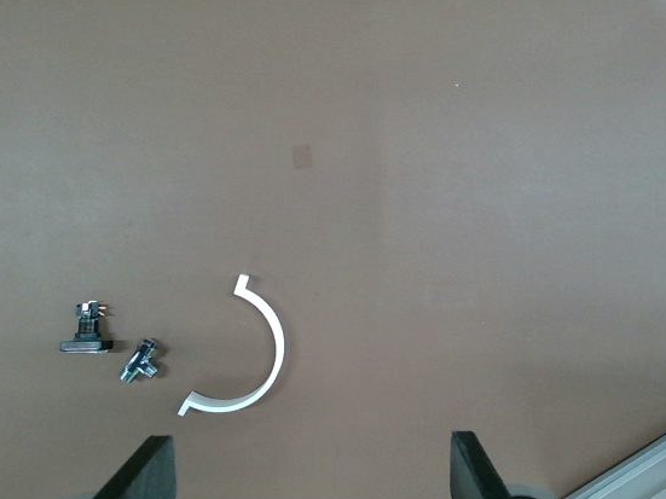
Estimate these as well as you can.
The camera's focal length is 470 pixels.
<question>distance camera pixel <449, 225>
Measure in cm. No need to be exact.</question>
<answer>60 cm, roughly.</answer>
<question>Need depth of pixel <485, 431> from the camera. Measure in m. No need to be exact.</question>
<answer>Looks like 0.60 m.</answer>
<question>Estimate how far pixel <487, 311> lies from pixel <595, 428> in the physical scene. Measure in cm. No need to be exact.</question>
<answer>Roughly 21 cm in a straight line.</answer>
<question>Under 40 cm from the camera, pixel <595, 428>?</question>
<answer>no</answer>
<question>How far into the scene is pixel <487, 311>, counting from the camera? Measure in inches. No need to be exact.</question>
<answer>Looks like 24 in.</answer>
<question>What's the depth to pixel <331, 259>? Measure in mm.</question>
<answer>Estimated at 606 mm.</answer>
